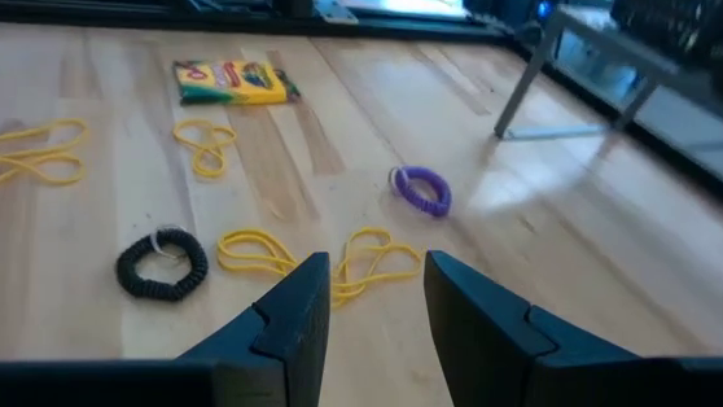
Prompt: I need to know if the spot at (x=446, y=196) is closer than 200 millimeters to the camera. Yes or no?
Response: No

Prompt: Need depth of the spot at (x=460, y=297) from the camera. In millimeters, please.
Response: 83 millimeters

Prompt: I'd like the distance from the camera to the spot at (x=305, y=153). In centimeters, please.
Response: 36.3 centimeters

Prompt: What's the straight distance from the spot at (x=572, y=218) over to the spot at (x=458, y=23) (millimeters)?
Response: 433 millimeters

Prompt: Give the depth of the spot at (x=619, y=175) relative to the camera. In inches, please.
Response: 18.2 inches

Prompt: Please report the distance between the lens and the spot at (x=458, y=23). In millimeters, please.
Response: 689 millimeters

